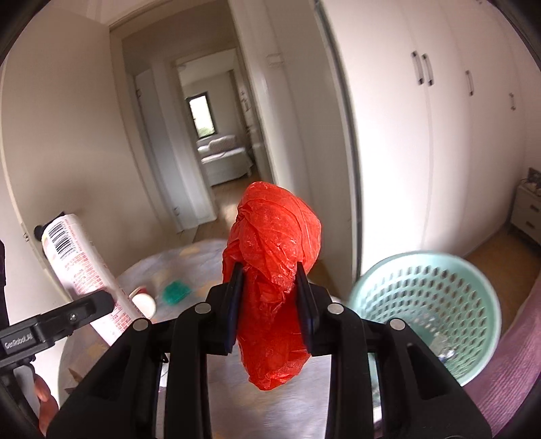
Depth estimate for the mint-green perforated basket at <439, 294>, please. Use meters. About 0.294 m
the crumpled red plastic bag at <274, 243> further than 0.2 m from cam Nope
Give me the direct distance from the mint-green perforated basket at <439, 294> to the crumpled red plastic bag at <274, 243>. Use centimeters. About 41.4 cm
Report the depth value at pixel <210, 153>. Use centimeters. About 440.2 cm
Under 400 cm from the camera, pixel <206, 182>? Yep
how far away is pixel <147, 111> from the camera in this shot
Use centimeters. About 179.9 cm
